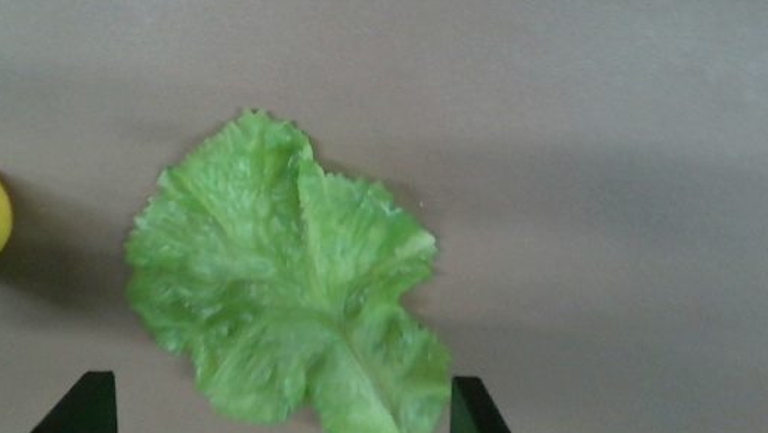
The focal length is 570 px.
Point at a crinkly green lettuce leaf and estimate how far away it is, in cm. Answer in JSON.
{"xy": [293, 297], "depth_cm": 23.5}
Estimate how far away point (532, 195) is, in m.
0.234
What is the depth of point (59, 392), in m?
0.258
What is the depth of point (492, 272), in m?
0.241
